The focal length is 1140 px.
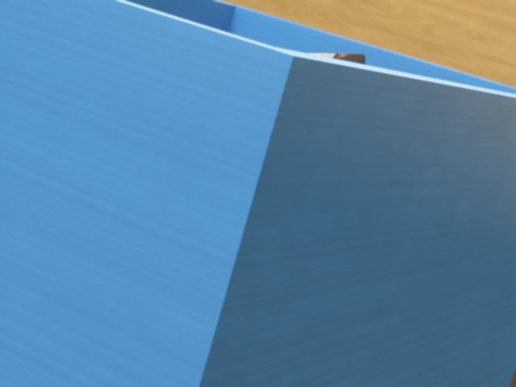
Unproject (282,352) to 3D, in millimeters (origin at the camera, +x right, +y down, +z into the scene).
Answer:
(6, 40, 289)

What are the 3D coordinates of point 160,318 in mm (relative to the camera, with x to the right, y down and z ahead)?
(-22, 29, 260)

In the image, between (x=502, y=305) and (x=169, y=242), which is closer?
(x=169, y=242)

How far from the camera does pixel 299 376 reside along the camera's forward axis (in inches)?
11.99

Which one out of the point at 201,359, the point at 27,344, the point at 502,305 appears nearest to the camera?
the point at 201,359

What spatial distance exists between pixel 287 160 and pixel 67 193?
0.181ft

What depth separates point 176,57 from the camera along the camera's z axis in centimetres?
25.7

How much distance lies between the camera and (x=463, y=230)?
0.387 meters

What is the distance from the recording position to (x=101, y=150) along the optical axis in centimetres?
26.7

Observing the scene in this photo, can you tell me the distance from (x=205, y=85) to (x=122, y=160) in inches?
1.10

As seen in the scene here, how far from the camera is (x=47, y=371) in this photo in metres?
0.276

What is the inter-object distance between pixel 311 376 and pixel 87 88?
0.102 metres

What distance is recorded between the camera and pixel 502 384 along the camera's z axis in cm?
51.5

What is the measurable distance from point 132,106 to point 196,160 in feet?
0.070

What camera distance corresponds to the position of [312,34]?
0.560m

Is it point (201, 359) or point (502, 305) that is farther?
point (502, 305)

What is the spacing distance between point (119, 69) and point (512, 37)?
2.727 meters

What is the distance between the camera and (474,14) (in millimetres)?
2928

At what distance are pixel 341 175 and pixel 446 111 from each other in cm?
6.4

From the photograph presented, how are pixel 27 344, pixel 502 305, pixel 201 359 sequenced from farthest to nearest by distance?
pixel 502 305
pixel 27 344
pixel 201 359

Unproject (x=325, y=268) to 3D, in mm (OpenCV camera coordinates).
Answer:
(17, 20, 295)

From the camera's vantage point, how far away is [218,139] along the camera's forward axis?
0.826 feet
